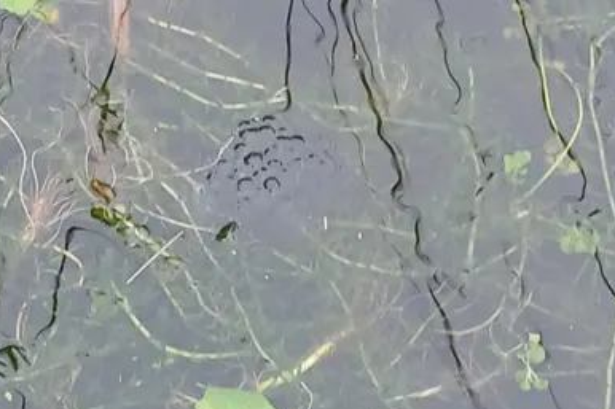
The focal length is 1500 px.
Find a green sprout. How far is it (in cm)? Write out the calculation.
Location: (529, 363)
Edge pixels: (528, 390), (531, 333)
Span in pixels = sqrt((531 - 528)**2 + (390 - 333)**2) = 57 px
Actual span ~ 4.6 cm
Distance = focal length * actual span / span in pixels = 1500 * 4.6 / 57 = 121.1 cm
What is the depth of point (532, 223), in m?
1.212
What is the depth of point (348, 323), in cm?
120.3
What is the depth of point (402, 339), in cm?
120.2
